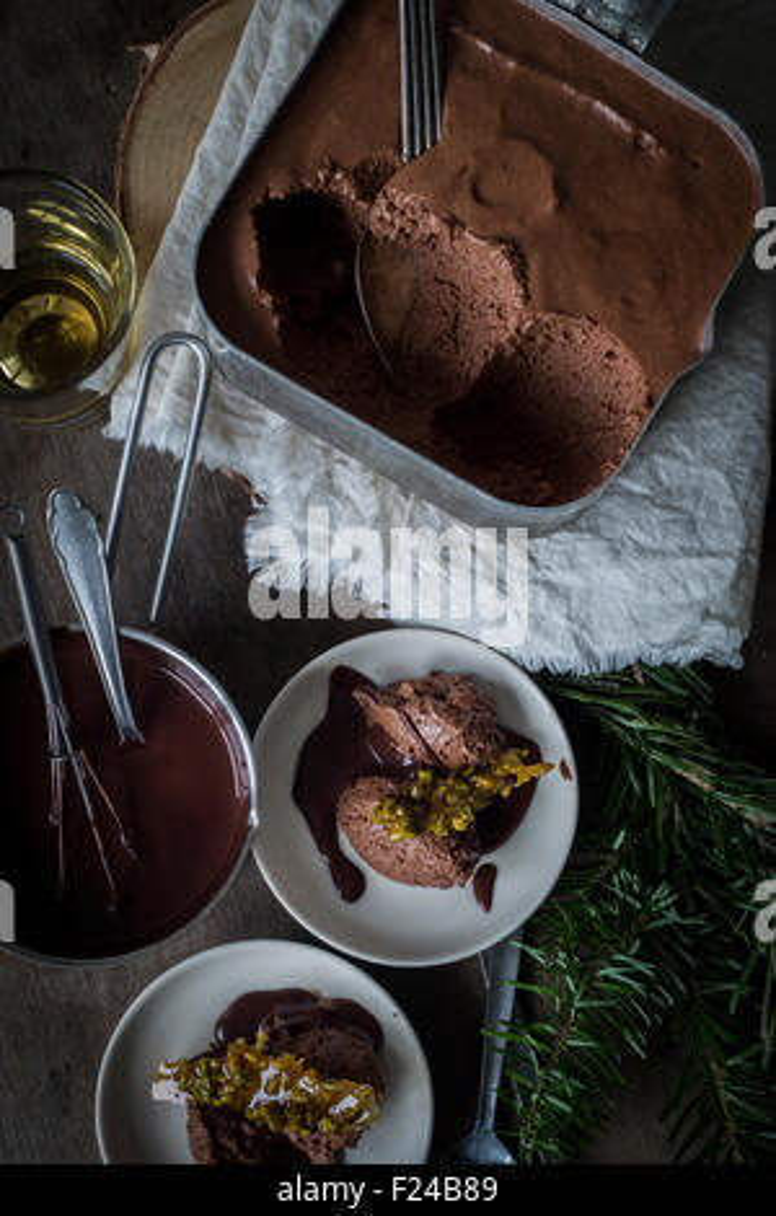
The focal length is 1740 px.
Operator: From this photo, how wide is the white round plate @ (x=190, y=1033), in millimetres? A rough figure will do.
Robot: 136mm
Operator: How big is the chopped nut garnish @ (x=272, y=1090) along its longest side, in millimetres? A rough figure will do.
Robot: 93mm
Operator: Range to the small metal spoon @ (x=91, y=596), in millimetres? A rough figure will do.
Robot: 697mm
